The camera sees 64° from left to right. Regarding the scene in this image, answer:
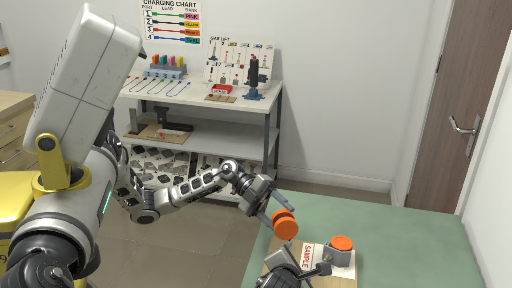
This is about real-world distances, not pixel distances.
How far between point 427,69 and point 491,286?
1.416m

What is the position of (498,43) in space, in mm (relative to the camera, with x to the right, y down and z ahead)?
(745, -309, 1267)

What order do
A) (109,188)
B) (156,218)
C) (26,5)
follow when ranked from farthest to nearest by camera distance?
(26,5), (156,218), (109,188)

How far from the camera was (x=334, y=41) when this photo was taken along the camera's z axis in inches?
98.11

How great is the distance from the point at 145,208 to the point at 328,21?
1.731 m

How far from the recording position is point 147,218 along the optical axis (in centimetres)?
119.8

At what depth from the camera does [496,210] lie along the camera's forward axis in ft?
3.681

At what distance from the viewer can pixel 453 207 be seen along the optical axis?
4.918 feet

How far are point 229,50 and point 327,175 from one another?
1101 mm

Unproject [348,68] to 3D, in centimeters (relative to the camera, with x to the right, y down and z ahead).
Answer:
(57.2, -46.7, 254.7)

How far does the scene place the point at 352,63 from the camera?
2528 mm

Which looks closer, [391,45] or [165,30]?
[391,45]

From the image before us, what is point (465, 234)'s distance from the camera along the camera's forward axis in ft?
4.187

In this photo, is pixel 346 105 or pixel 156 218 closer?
pixel 156 218

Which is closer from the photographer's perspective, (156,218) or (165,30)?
(156,218)

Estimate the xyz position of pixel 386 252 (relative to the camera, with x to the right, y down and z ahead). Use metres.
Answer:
(0.377, 0.314, 1.192)

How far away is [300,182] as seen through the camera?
9.691 ft

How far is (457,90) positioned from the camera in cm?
163.5

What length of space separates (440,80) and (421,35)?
0.560 metres

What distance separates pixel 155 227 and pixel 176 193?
1.369 m

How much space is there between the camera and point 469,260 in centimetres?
117.2

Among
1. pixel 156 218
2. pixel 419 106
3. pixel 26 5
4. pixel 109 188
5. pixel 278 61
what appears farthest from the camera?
pixel 26 5
